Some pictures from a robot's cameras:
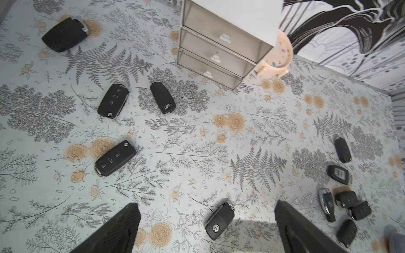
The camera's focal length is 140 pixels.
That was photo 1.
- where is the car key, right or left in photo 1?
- left
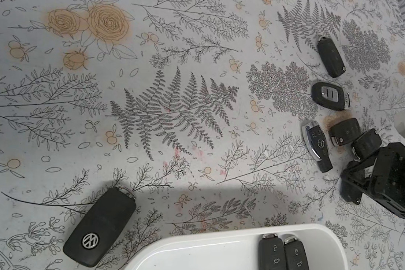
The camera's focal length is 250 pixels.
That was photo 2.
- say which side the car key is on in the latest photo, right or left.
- right
